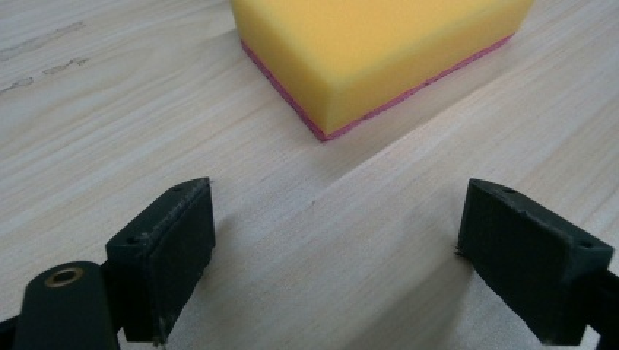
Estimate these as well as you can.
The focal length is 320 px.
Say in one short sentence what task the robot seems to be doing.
The robot seems to be reaching for a sponge on a table.

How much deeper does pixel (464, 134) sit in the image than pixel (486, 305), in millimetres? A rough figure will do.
30

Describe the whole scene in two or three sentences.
A yellow sponge with a thin pink layer along its bottom rests on a light wood-grain surface, partly cut off by the top of the photo. Two black gripper fingers come in from the lower left and lower right, with nothing between them. Some dark marks are visible on the surface at the upper left.

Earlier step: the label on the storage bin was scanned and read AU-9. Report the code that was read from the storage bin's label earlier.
The storage bin's label read AU-9.

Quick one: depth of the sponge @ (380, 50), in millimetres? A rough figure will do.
105

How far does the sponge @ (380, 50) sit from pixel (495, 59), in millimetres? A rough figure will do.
75

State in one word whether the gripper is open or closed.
Open

